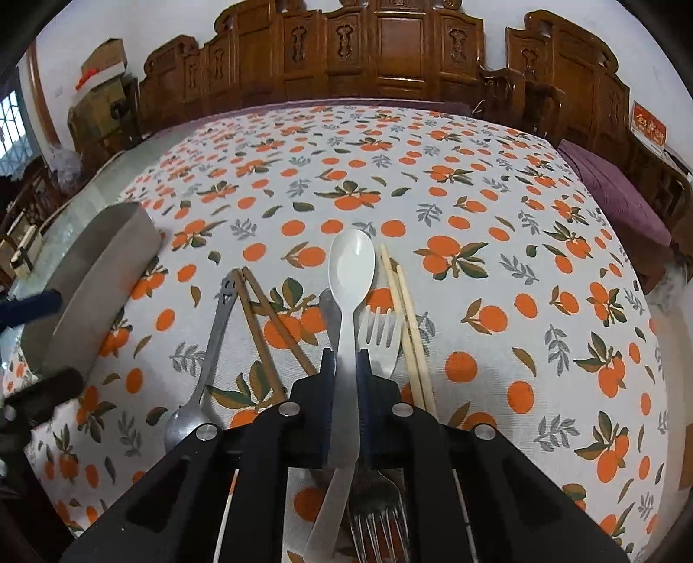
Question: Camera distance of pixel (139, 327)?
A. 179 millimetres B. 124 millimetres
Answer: A

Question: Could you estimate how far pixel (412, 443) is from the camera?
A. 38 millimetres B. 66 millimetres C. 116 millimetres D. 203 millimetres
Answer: B

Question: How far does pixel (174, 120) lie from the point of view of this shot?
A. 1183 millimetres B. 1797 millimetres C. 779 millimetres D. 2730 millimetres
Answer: A

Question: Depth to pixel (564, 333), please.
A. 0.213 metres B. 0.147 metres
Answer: B

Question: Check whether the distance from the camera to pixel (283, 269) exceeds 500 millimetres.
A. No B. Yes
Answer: A

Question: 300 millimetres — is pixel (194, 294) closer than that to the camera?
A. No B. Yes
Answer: B

